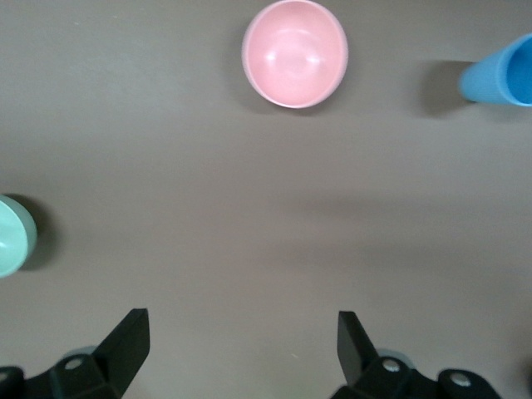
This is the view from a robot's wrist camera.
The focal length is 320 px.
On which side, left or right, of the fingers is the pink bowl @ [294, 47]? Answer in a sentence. To grasp the pink bowl @ [294, 47], the jaws have to slide right.
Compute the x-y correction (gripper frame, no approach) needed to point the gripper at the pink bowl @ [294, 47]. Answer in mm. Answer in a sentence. The sideways and vertical offset from the gripper's axis to the pink bowl @ [294, 47] is 52 mm right and 244 mm up.
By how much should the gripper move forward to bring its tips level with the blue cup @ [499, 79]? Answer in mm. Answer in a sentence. Along the tool axis, the blue cup @ [499, 79] sits beyond the tool tip by 247 mm.
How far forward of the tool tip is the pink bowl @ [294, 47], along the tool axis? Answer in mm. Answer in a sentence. The fingertips would draw even with the pink bowl @ [294, 47] after a forward move of 328 mm.
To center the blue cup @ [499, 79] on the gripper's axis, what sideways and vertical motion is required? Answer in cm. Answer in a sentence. The in-plane displacement from the gripper axis to the blue cup @ [499, 79] amounts to 29.8 cm right and 18.1 cm up.
